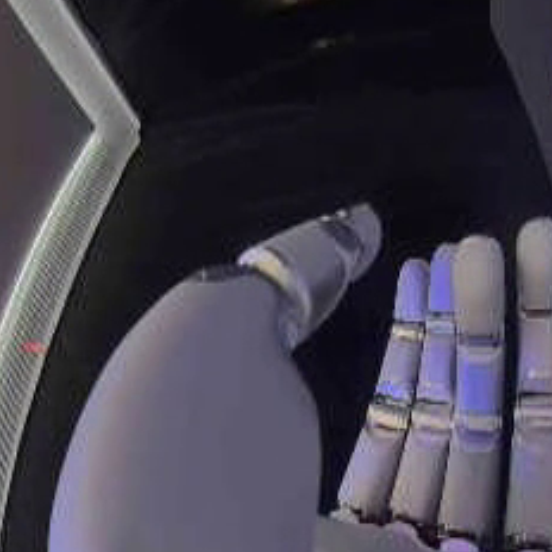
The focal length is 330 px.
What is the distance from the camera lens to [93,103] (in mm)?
1529

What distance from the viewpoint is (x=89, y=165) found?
1.45 meters

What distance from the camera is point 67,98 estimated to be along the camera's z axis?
4.700 feet

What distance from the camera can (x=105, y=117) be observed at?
1560 mm

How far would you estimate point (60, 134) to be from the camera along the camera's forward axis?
1384 millimetres

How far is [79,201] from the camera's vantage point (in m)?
1.39

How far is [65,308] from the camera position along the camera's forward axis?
128.5cm

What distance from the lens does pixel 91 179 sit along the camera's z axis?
1444 mm
